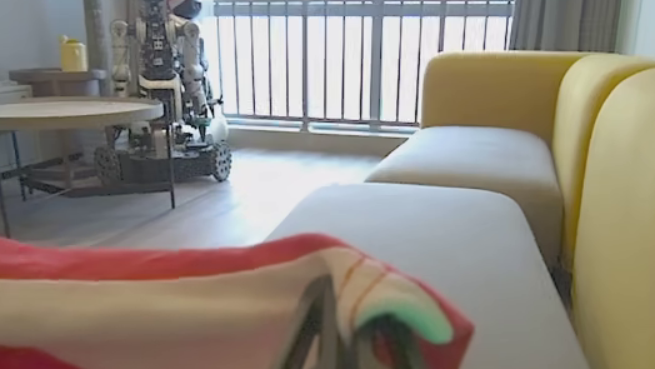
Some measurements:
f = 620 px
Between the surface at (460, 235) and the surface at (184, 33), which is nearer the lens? surface at (460, 235)
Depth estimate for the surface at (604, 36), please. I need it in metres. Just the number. 3.48
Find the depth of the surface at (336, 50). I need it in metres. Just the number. 4.21
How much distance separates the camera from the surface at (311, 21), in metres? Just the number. 4.21
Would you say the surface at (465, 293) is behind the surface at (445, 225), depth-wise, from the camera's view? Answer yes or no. No.
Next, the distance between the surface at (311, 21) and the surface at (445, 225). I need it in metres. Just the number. 3.18
